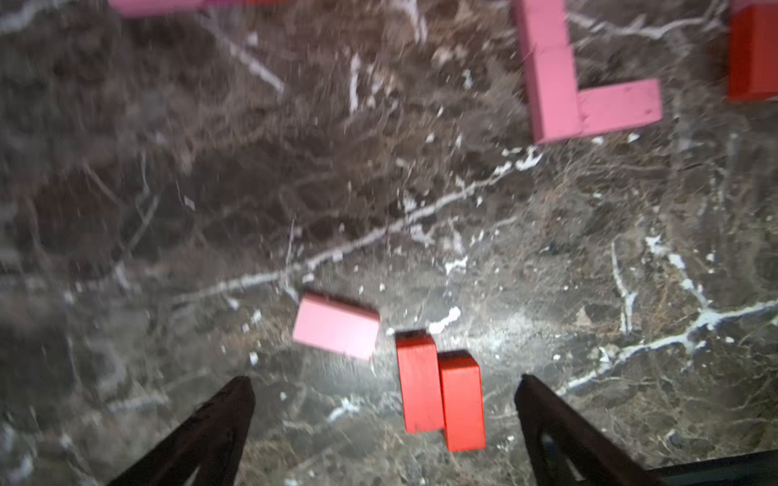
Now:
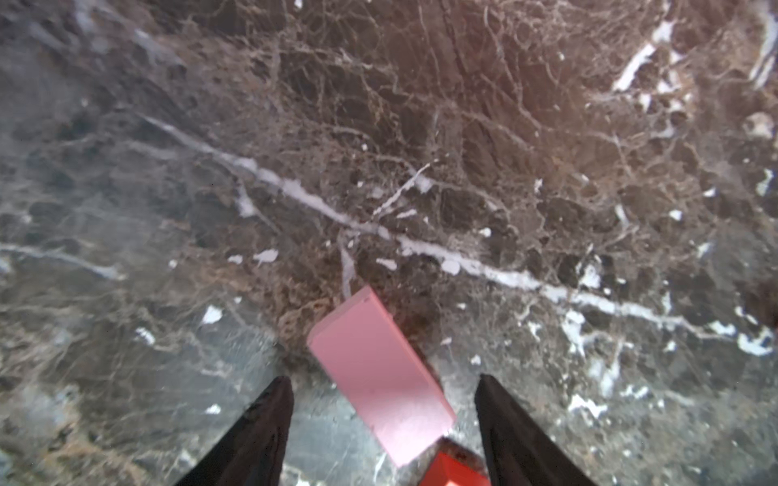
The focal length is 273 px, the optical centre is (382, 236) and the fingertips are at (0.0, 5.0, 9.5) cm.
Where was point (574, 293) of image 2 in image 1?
[406, 218]
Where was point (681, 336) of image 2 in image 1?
[481, 191]
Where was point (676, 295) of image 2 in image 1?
[462, 173]
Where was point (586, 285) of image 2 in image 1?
[410, 209]
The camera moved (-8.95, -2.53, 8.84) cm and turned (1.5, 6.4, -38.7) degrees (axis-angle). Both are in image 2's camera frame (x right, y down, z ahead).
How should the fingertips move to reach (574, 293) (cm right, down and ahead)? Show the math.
In image 1: (406, 218)
Lens distortion: small
Without the rotation = (406, 218) rotated by (-1.5, -6.4, 38.7) degrees = (381, 234)
Parallax in x = 381 - 574 = -193 px
Pixels from centre = 381 - 382 = -1 px
Depth = (focal length * move right - pixels from centre * move ahead) / parallax = (273 * (-8.95) - (-1) * 8.84) / (-193) = (-2443.35 - (-8.84)) / (-193) = -2434.51 / (-193) = 12.6 cm
Right of the camera = (x - centre x) * depth / focal length = (574 - 382) * 12.6 / 273 = 8.9 cm
Down from the camera = (y - centre y) * depth / focal length = (293 - 236) * 12.6 / 273 = 2.6 cm
From the fingertips = (right, down, depth) - fingertips = (8.9, 2.6, 12.6) - (0.0, 5.0, 9.5) = (8.9, -2.4, 3.1) cm
Between the fingers? no
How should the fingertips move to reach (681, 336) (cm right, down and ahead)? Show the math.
In image 1: (481, 191)
Lens distortion: small
Without the rotation = (481, 191) rotated by (-1.5, -6.4, 38.7) degrees = (454, 259)
Parallax in x = 454 - 681 = -227 px
Pixels from centre = 454 - 382 = 72 px
Depth = (focal length * move right - pixels from centre * move ahead) / parallax = (273 * (-8.95) - 72 * 8.84) / (-227) = (-2443.35 - 636.48) / (-227) = -3079.83 / (-227) = 13.6 cm
Right of the camera ≈ 15.0 cm
Down from the camera ≈ 4.7 cm
From the fingertips = (right, down, depth) - fingertips = (15.0, 4.7, 13.6) - (0.0, 5.0, 9.5) = (15.0, -0.3, 4.1) cm
Between the fingers? no
